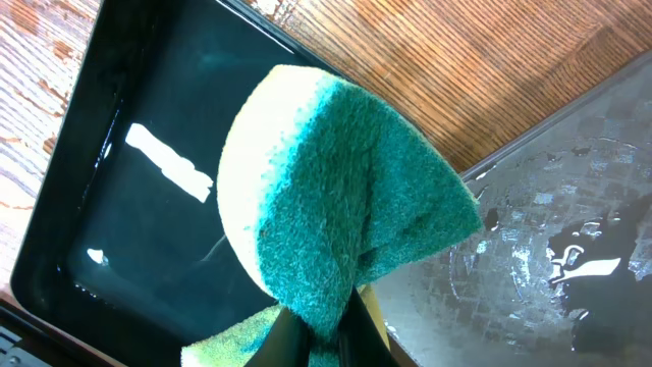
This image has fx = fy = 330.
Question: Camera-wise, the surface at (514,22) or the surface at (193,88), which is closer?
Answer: the surface at (514,22)

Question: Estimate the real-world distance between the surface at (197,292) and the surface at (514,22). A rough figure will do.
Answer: 29 cm

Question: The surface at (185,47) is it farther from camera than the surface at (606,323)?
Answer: no

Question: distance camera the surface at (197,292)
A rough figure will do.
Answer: 26 cm

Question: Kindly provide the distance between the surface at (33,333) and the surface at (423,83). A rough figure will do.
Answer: 39 cm

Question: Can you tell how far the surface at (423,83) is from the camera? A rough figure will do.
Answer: 20 cm

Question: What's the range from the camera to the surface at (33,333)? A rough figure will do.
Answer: 30 cm

